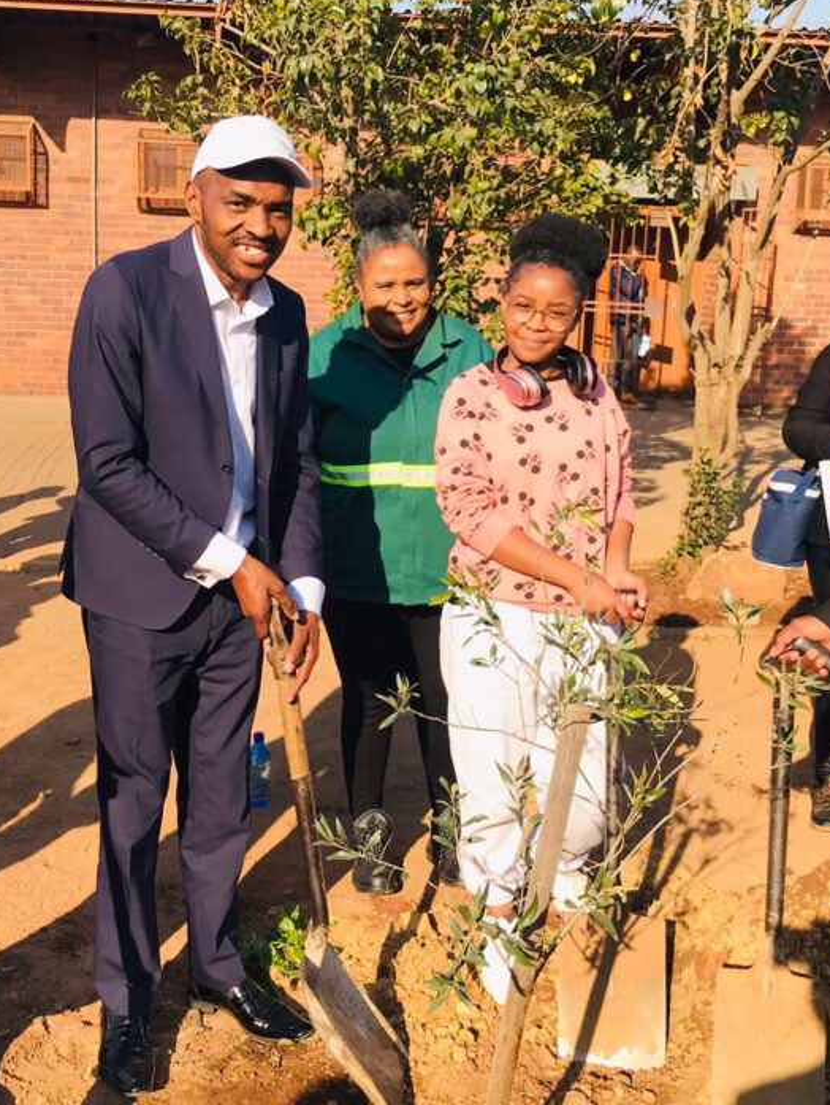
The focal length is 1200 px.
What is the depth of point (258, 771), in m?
3.992
